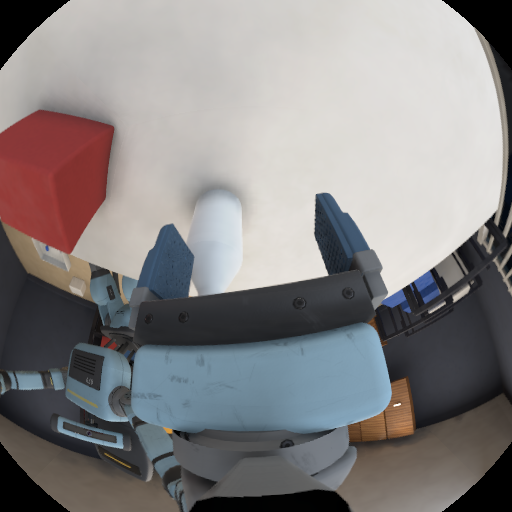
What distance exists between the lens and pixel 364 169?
248 mm

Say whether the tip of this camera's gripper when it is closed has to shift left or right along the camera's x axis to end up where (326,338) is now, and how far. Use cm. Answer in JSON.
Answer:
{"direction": "right", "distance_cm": 2.8}

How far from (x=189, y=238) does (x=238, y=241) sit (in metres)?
0.059

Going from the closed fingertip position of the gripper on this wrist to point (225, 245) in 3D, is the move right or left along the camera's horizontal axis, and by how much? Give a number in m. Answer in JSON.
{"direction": "left", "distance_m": 0.027}

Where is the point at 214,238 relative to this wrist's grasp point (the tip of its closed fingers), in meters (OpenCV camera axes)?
(-0.039, 0.000, 0.075)

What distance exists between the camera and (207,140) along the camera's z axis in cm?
20.9

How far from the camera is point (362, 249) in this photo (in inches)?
3.05

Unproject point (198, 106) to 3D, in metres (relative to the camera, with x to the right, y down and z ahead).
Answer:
(-0.069, -0.179, 0.172)

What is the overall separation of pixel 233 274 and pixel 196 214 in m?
0.097

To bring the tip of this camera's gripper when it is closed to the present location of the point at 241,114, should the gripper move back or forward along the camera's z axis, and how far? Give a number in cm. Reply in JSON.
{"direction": "forward", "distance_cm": 5.7}

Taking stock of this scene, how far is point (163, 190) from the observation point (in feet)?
0.849

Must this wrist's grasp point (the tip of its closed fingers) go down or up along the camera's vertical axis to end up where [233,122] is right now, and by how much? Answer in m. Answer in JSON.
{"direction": "up", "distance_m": 0.145}

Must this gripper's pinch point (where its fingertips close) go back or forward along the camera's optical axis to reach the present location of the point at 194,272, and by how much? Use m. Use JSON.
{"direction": "forward", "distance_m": 0.069}

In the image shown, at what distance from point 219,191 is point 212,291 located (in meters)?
0.152

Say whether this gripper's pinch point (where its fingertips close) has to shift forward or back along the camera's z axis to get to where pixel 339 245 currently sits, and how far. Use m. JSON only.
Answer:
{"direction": "back", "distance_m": 0.044}

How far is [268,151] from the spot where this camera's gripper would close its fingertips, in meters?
0.158

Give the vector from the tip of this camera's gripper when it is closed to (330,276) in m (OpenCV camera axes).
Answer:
(0.034, 0.027, -0.064)

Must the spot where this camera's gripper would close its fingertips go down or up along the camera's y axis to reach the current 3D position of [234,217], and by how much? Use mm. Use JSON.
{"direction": "up", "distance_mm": 31}

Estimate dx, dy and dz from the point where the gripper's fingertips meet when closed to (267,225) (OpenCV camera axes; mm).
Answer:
(27, -35, 204)

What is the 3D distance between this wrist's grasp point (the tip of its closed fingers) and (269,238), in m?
0.232
